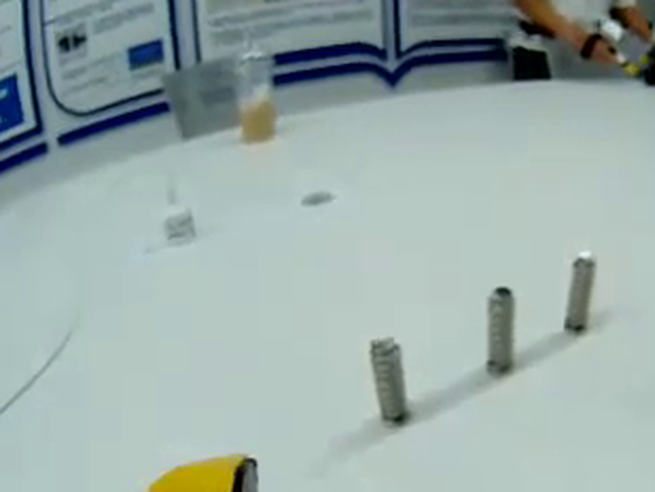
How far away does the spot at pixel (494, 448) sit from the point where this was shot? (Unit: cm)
20.8 cm
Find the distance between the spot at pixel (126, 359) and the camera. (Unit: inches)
13.2 in
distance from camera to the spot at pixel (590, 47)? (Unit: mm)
1105 mm
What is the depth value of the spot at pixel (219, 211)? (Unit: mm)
577 mm
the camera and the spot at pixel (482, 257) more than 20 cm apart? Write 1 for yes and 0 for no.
1
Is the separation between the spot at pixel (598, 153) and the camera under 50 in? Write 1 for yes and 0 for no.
1
